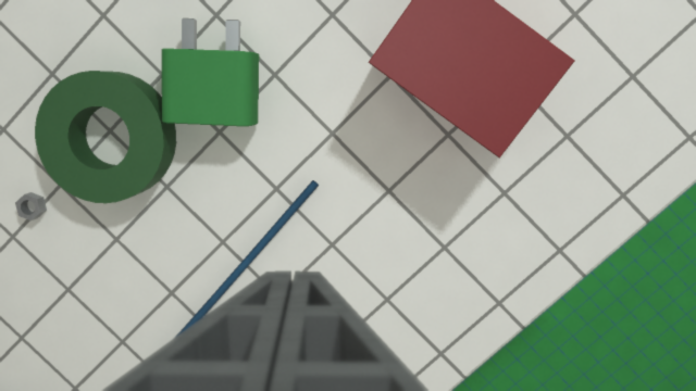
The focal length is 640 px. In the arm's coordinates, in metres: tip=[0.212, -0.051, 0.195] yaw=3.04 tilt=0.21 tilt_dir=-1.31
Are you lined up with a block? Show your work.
Block: at (472, 66)
Spot straight below the gripper: (362, 159)
Gap right in the picture: about 0.048 m
Gap up in the picture: about 0.047 m
Picture right, in the arm's axes = (cos(yaw), sin(yaw)) = (cos(3.04), sin(3.04)) = (-0.995, 0.101)
Picture up, in the arm's axes = (-sin(yaw), cos(yaw)) = (-0.101, -0.995)
Move = gap right * picture right + gap up * picture up = 0.048 * (-0.995, 0.101) + 0.047 * (-0.101, -0.995) = (-0.053, -0.042) m
Target = tip + move = (0.212, -0.051) + (-0.053, -0.042) = (0.159, -0.093) m
Length of the move = sqrt((-0.053)^2 + (-0.042)^2) = 0.068 m
Lined up (within 0.02 m)? 0.068 >= 0.02, so no
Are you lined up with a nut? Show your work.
Nut: at (26, 211)
Spot straight below the gripper: (362, 159)
Gap right in the picture: about -0.183 m
Gap up in the picture: about -0.032 m
Picture right, in the arm's axes = (cos(yaw), sin(yaw)) = (cos(3.04), sin(3.04)) = (-0.995, 0.101)
Picture up, in the arm's axes = (-sin(yaw), cos(yaw)) = (-0.101, -0.995)
Move = gap right * picture right + gap up * picture up = -0.183 * (-0.995, 0.101) + (-0.032) * (-0.101, -0.995) = (0.185, 0.013) m
Target = tip + move = (0.212, -0.051) + (0.185, 0.013) = (0.397, -0.038) m
Length of the move = sqrt(0.185^2 + 0.013^2) = 0.185 m
Lined up (within 0.02 m)? 0.185 >= 0.02, so no
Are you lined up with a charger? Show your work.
Charger: at (210, 82)
Spot straight below the gripper: (362, 159)
Gap right in the picture: about -0.072 m
Gap up in the picture: about 0.039 m
Picture right, in the arm's axes = (cos(yaw), sin(yaw)) = (cos(3.04), sin(3.04)) = (-0.995, 0.101)
Picture up, in the arm's axes = (-sin(yaw), cos(yaw)) = (-0.101, -0.995)
Move = gap right * picture right + gap up * picture up = -0.072 * (-0.995, 0.101) + 0.039 * (-0.101, -0.995) = (0.068, -0.046) m
Target = tip + move = (0.212, -0.051) + (0.068, -0.046) = (0.280, -0.097) m
Length of the move = sqrt(0.068^2 + (-0.046)^2) = 0.082 m
Lined up (within 0.02 m)? 0.082 >= 0.02, so no
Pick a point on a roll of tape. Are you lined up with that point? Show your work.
Roll of tape: at (75, 151)
Spot straight below the gripper: (362, 159)
Gap right in the picture: about -0.146 m
Gap up in the picture: about 0.003 m
Picture right, in the arm's axes = (cos(yaw), sin(yaw)) = (cos(3.04), sin(3.04)) = (-0.995, 0.101)
Picture up, in the arm's axes = (-sin(yaw), cos(yaw)) = (-0.101, -0.995)
Move = gap right * picture right + gap up * picture up = -0.146 * (-0.995, 0.101) + 0.003 * (-0.101, -0.995) = (0.145, -0.018) m
Target = tip + move = (0.212, -0.051) + (0.145, -0.018) = (0.357, -0.069) m
Length of the move = sqrt(0.145^2 + (-0.018)^2) = 0.146 m
Lined up (within 0.02 m)? 0.146 >= 0.02, so no
